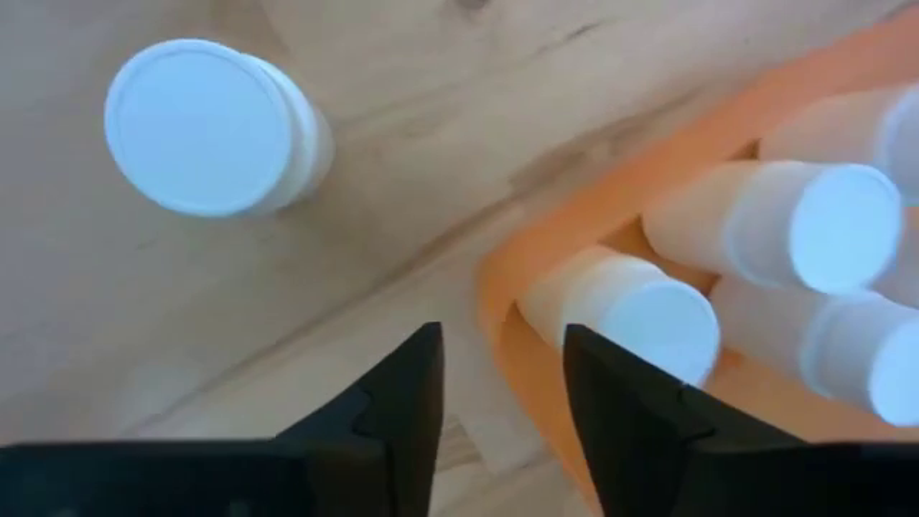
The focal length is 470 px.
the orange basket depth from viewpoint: 19.5 cm.
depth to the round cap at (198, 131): 9.4 cm.
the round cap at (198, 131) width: 3.6 cm.
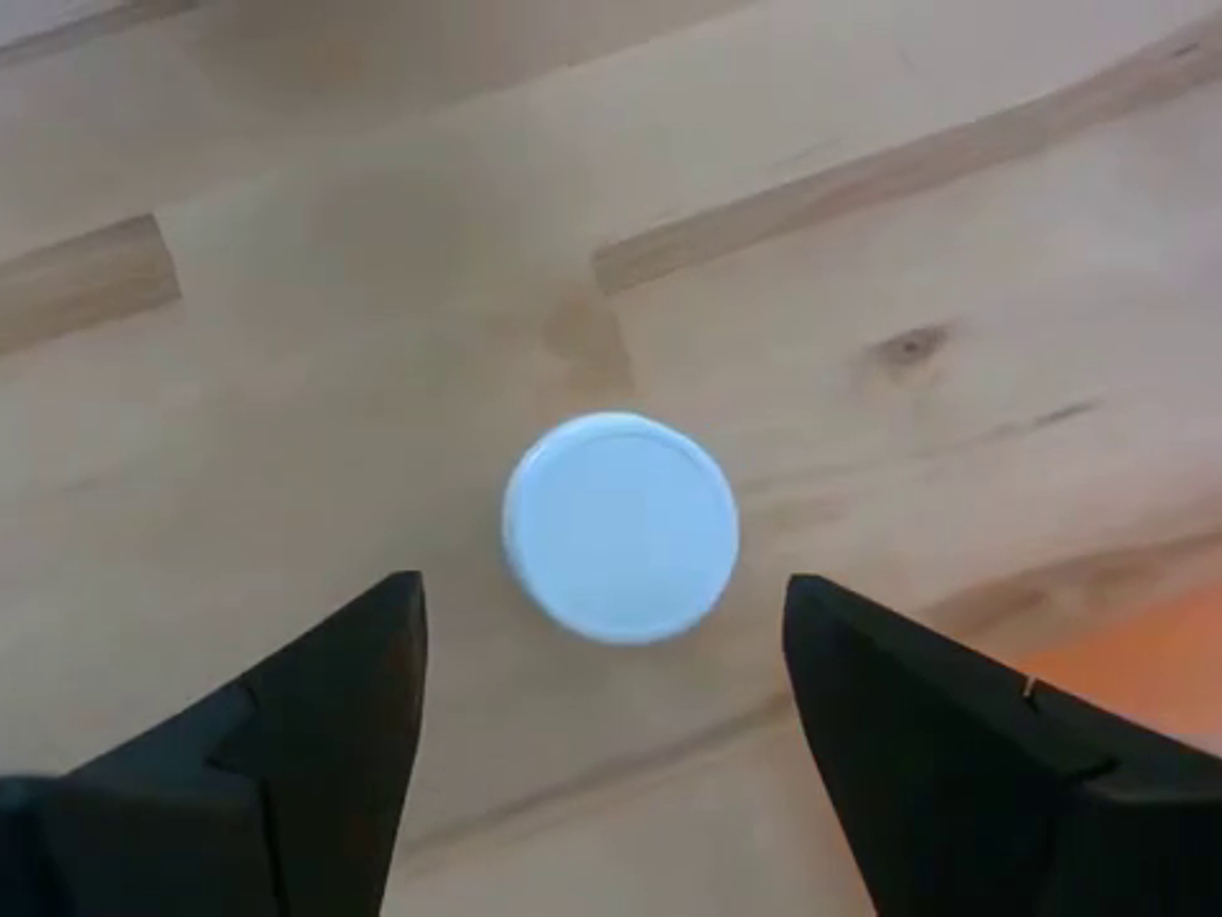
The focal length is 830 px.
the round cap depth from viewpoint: 13.0 cm.
